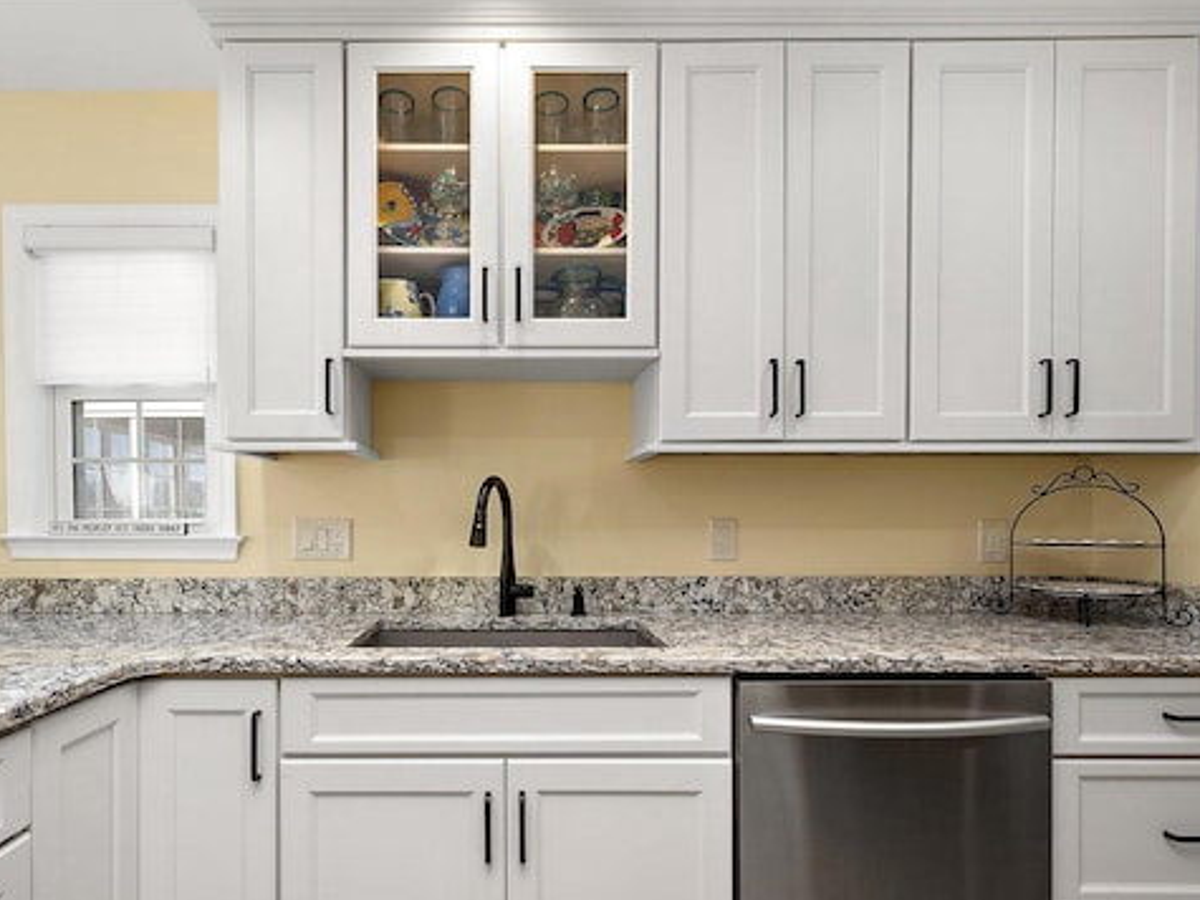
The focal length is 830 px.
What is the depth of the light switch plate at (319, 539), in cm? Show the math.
Edges: (292, 539), (352, 539)
Actual span ≈ 17.3 cm
Span in the image = 352 − 292 = 60 px
Depth = focal length × actual span / span in the image = 830 × 17.3 / 60 = 239.3 cm
